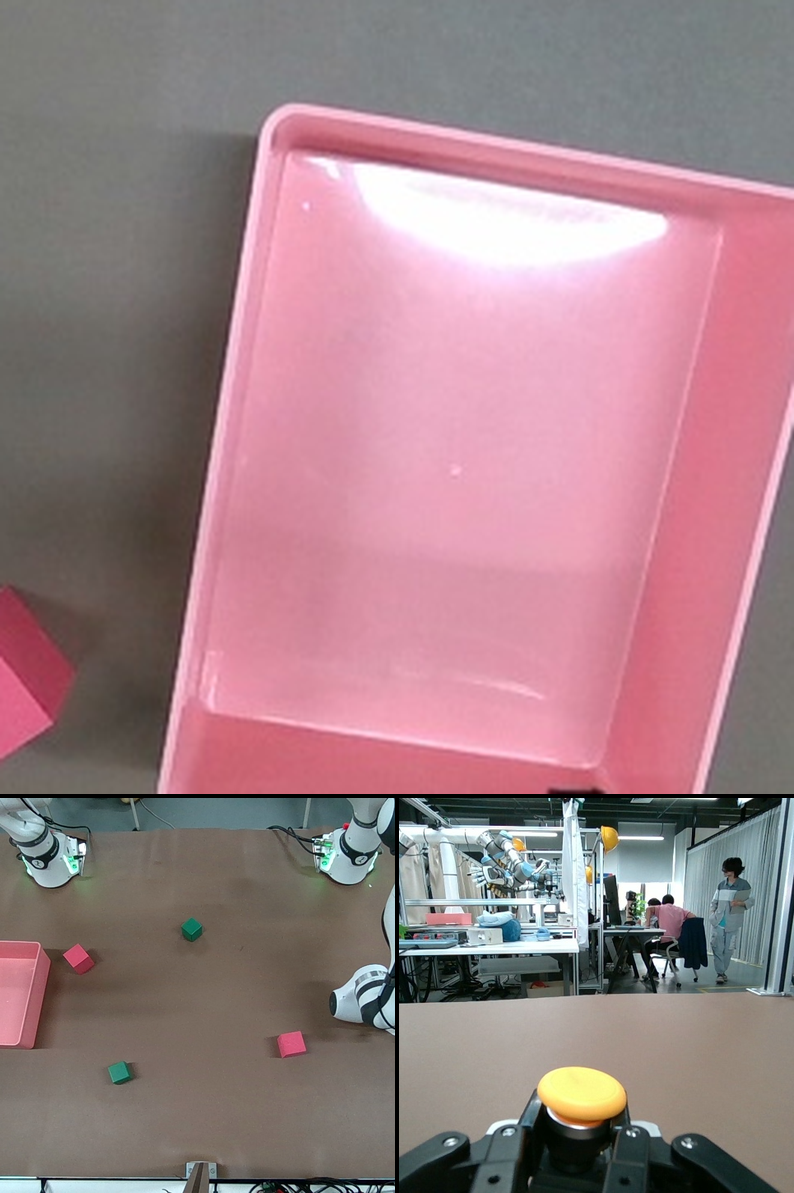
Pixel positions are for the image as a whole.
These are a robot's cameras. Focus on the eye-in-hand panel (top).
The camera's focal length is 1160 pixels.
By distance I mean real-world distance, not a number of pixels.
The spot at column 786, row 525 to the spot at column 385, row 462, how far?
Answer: 21.0 cm.
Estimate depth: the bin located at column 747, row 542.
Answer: 51.5 cm.
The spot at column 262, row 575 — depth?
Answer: 59.1 cm.
